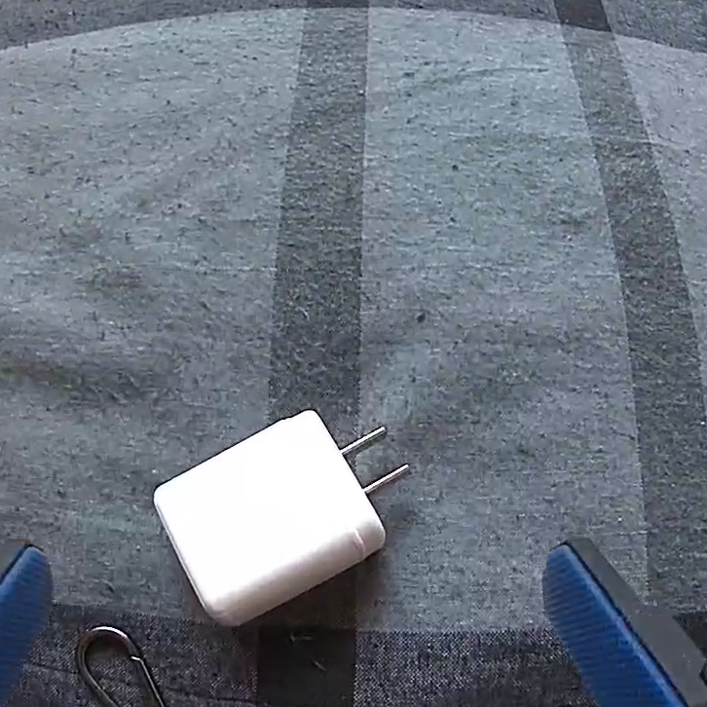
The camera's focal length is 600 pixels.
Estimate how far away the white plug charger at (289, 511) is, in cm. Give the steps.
Actual size ≈ 4.3 cm
Opposite edges: (250, 437), (327, 581)
Size in the image = √((327 - 250)² + (581 - 437)²) = 163 px
Depth = focal length · actual size / size in the image = 600 · 4.3 / 163 = 15.8 cm
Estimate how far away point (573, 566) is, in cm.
9.5
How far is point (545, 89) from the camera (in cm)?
21.0
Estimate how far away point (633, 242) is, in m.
0.18
